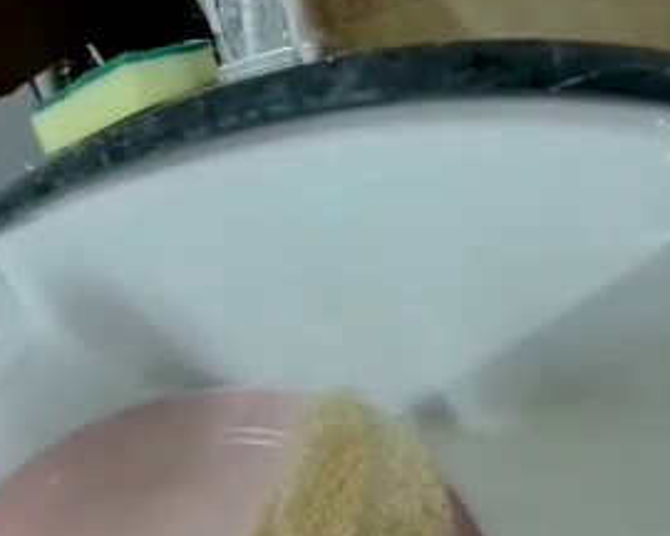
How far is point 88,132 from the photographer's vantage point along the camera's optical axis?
0.164 m

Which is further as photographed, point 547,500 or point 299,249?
point 299,249

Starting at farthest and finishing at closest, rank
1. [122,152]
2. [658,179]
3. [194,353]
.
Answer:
[194,353] > [122,152] > [658,179]

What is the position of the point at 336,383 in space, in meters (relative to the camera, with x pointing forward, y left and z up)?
(0.167, 0.000, -0.052)

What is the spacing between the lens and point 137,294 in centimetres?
18.7

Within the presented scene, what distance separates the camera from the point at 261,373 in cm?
18.2

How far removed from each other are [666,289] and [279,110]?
133 millimetres

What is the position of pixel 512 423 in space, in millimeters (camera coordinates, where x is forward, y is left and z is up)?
(125, -69, -57)

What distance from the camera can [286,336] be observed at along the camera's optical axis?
166 millimetres

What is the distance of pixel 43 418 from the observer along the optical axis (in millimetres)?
197

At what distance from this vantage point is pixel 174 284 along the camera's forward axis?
6.90 inches

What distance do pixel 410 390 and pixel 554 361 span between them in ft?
0.206

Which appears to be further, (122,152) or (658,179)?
(122,152)

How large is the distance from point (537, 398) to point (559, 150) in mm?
87

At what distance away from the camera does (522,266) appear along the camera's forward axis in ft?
0.386

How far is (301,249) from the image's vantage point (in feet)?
0.475

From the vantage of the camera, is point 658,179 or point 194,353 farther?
point 194,353

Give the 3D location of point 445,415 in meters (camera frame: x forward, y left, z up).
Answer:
(0.147, -0.048, -0.062)

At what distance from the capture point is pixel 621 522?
0.076 meters

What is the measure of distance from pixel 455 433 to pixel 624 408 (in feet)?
0.226

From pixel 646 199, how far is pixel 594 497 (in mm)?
96

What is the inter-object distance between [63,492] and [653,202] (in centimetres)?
28.2

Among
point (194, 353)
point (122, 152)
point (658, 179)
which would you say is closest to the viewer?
point (658, 179)
